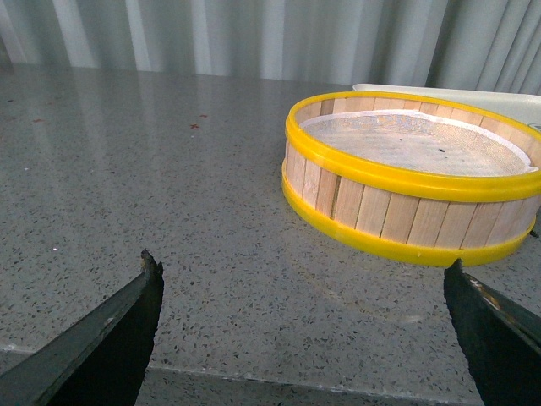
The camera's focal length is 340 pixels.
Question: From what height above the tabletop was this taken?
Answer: The lens's height over the tabletop is 154 millimetres.

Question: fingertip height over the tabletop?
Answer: The tool tip's height over the tabletop is 82 millimetres.

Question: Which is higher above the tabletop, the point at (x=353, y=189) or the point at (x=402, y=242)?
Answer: The one that's higher is the point at (x=353, y=189).

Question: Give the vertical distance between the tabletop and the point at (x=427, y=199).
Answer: Relative to the tabletop, the height of the point at (x=427, y=199) is 51 millimetres.

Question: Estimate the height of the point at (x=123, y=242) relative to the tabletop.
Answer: The point at (x=123, y=242) is 0 millimetres above the tabletop.

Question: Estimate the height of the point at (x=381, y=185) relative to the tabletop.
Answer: The point at (x=381, y=185) is 56 millimetres above the tabletop.

